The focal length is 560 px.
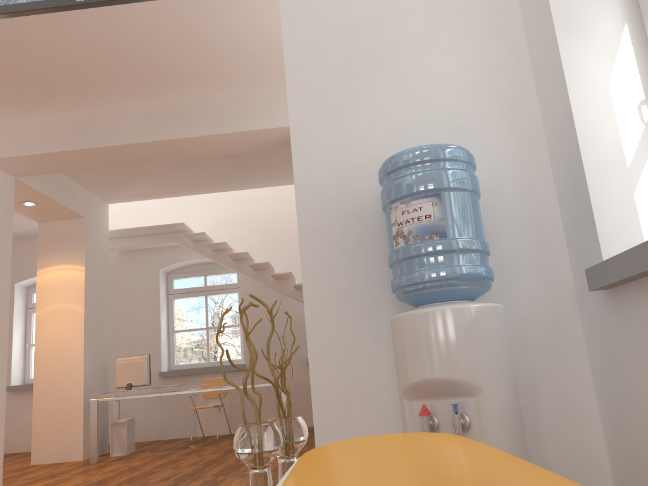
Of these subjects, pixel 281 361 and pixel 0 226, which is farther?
pixel 0 226

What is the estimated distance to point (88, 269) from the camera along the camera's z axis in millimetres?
7242

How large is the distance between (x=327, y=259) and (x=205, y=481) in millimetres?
2786

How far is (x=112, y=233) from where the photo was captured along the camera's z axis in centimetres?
819

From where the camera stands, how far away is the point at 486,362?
184 centimetres

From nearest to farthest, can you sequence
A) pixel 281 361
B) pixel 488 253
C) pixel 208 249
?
pixel 488 253, pixel 281 361, pixel 208 249

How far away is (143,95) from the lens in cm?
521

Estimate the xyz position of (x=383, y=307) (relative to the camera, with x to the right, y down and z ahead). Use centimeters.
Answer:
(25, 27, 234)

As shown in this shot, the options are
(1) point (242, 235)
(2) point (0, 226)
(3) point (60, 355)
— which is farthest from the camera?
(1) point (242, 235)

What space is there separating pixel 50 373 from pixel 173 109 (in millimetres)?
3777

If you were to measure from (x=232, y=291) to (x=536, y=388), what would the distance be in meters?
7.41

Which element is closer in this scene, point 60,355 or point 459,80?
point 459,80

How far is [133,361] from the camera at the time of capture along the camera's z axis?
6901 mm

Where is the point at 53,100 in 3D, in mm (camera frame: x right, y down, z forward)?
(-2494, -1310, 5174)

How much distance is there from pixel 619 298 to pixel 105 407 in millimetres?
6943

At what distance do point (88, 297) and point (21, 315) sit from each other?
2932 millimetres

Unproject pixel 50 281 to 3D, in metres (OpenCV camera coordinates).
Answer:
(-3.48, 0.49, 7.14)

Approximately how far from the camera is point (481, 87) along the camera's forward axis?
2.54 m

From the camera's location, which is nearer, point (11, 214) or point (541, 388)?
point (541, 388)

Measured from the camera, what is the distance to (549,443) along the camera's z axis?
2.18m

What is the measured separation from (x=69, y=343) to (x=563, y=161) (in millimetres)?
6417

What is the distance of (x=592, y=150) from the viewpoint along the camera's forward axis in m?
2.12

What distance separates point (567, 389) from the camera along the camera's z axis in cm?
222
